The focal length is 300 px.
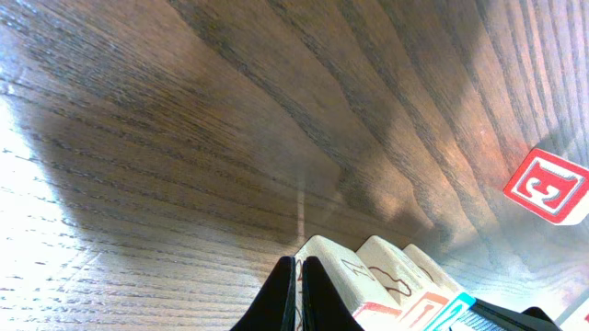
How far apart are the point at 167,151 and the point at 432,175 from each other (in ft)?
0.337

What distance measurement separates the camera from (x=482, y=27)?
94mm

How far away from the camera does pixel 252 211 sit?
8.9cm

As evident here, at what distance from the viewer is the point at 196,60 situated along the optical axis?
0.061 meters

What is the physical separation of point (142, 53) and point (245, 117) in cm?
2.5

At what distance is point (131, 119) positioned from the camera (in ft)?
0.201

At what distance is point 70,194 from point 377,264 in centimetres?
10.0

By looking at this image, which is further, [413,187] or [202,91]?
[413,187]

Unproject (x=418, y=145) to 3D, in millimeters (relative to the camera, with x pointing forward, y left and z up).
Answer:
(110, -45, 8)

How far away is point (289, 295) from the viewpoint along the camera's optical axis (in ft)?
0.229

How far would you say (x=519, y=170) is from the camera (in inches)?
6.34

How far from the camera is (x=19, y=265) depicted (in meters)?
0.066

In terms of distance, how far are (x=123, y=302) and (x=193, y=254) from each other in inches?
0.92

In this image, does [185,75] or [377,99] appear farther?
[377,99]

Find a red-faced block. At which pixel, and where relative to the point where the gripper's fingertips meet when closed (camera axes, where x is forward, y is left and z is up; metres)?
[548,188], offset (0.055, -0.129, 0.023)

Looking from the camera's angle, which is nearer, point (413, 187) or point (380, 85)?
point (380, 85)

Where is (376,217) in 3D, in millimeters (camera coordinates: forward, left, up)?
(121, -32, -21)

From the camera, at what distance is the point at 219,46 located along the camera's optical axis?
0.062 m
